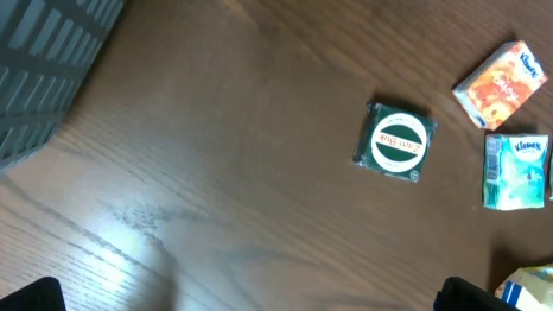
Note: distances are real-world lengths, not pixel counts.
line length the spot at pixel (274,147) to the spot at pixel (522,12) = 29 centimeters
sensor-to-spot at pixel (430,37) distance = 40 centimeters
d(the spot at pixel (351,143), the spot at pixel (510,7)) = 21 centimeters
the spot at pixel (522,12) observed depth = 41 centimeters
